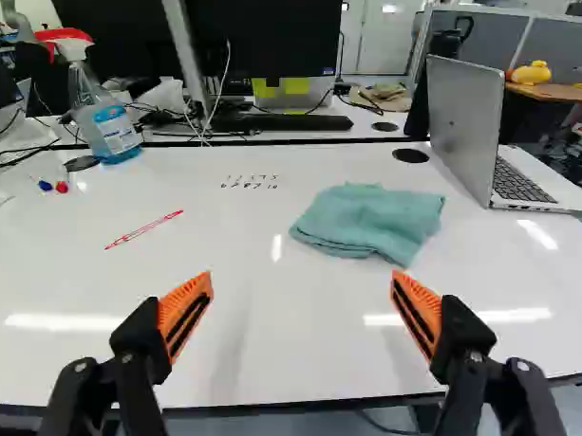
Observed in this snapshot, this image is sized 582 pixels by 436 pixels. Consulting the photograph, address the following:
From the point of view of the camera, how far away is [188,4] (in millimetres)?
559

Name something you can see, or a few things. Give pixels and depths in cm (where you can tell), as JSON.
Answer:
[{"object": "clear plastic spray bottle", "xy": [105, 116]}, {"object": "thin silvery laptop", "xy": [465, 116], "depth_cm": 38.5}, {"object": "worktop", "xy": [252, 305], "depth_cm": 25.0}, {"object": "green towel", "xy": [370, 220], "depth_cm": 32.0}, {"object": "thin red scrawl", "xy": [144, 229], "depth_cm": 35.8}]

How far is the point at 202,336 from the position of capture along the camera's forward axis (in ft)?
0.738

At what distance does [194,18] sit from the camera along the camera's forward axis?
1.896 feet

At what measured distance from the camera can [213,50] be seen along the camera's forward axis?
2.056ft

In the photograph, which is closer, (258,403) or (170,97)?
(258,403)

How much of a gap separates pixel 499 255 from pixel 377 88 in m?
0.905

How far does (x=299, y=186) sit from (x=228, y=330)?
0.307 metres

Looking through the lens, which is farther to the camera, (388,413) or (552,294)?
(388,413)

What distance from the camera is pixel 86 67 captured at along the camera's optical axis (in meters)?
0.449

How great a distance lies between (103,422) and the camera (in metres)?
0.099

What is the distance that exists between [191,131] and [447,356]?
78.1 centimetres

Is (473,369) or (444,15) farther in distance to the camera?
(444,15)

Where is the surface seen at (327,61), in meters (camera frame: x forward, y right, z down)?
(0.679, 0.107, -0.462)

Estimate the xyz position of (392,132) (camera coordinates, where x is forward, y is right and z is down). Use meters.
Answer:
(0.704, 0.317, -0.267)

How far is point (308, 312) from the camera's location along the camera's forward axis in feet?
0.793

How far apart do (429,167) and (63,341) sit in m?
0.673

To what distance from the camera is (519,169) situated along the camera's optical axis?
0.485 meters
